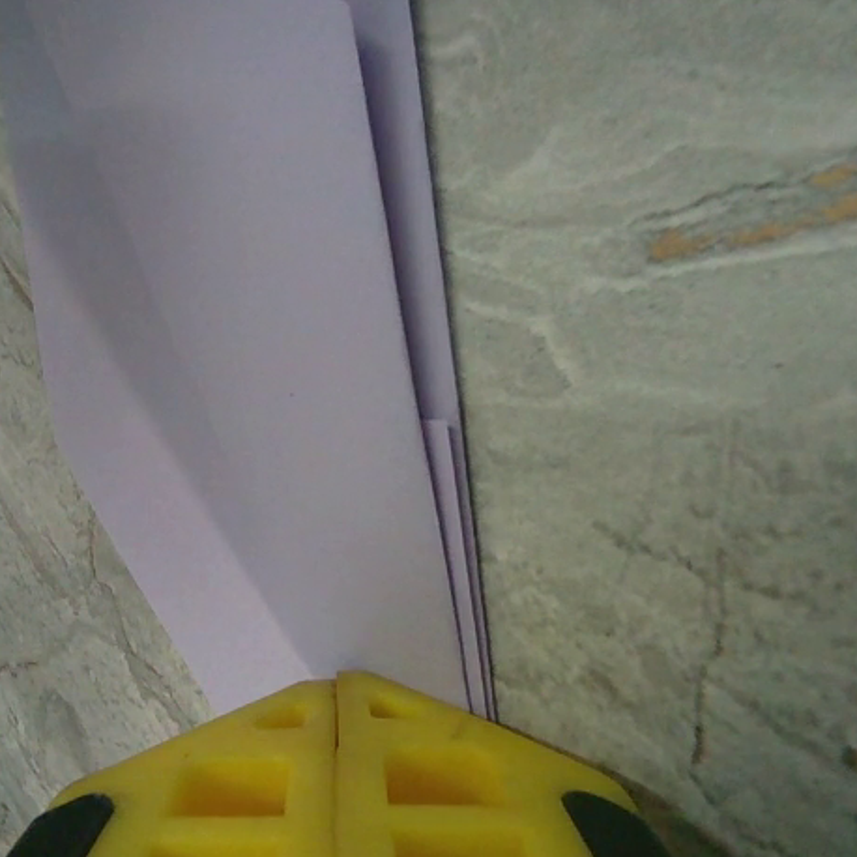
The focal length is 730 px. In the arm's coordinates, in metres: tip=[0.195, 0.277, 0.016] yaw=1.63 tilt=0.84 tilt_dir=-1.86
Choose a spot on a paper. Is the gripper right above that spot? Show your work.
Paper: at (225, 354)
Spot straight below the gripper: (356, 705)
Offset right in the picture ~ -0.022 m
Offset up in the picture ~ 0.045 m
Picture right, in the arm's axes = (cos(yaw), sin(yaw)) = (cos(1.63), sin(1.63)) = (-0.059, 0.998)
Picture up, in the arm's axes = (-sin(yaw), cos(yaw)) = (-0.998, -0.059)
Move = offset right * picture right + offset up * picture up = -0.022 * (-0.059, 0.998) + 0.045 * (-0.998, -0.059) = (-0.044, -0.025) m
New position = tip + move = (0.195, 0.277) + (-0.044, -0.025) = (0.151, 0.252) m
Length of the move = sqrt((-0.044)**2 + (-0.025)**2) = 0.051 m
Lined up (within 0.02 m)? 0.051 >= 0.02, so no
